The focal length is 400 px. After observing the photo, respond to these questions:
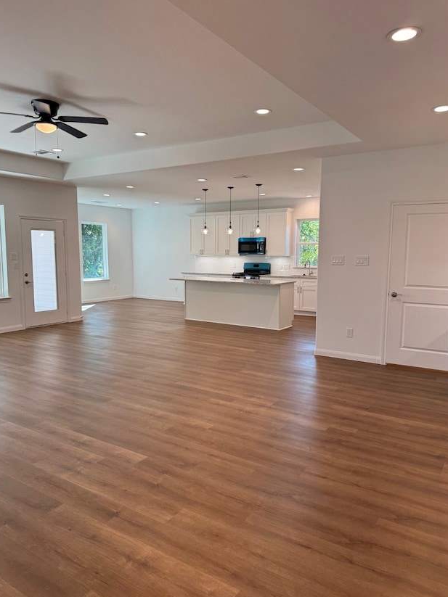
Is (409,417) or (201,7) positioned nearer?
(201,7)

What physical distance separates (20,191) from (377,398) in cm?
661

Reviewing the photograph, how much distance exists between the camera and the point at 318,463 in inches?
106

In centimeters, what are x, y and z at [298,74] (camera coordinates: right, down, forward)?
(51, -152, 267)

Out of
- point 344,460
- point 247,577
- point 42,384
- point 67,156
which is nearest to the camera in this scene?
point 247,577

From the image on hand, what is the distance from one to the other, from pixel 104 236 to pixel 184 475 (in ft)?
31.7

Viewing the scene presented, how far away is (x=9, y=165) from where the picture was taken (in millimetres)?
6233

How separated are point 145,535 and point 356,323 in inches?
154

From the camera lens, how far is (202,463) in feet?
8.79

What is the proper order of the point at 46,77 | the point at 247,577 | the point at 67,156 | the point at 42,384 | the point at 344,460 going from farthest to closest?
the point at 67,156 → the point at 42,384 → the point at 46,77 → the point at 344,460 → the point at 247,577

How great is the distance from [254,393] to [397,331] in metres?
2.16

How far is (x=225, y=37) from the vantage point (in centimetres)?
217

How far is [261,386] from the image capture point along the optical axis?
421cm

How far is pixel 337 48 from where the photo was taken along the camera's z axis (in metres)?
2.32

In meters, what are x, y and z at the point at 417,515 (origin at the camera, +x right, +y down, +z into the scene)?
(1.06, 1.18, 2.17)

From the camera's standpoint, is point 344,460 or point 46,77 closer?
point 344,460

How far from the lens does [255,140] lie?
16.2 ft

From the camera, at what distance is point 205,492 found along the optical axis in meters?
2.37

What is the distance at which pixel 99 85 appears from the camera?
352 cm

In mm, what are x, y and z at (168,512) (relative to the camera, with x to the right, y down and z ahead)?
(-307, 1175, 2183)

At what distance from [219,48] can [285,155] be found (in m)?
2.28

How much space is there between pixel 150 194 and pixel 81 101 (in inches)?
188

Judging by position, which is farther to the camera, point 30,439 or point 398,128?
point 398,128
